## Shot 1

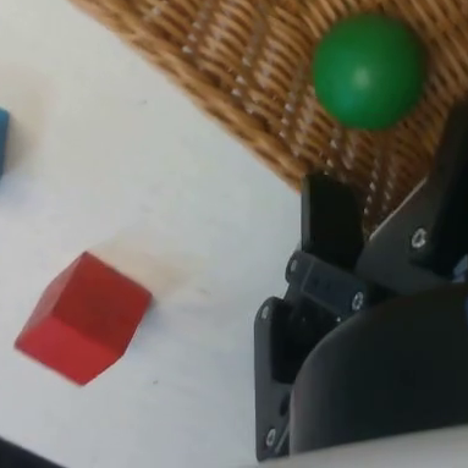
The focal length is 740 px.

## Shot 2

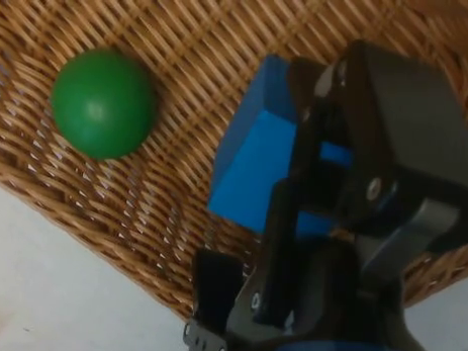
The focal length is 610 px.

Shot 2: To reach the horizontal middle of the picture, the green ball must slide right.
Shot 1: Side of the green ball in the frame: right.
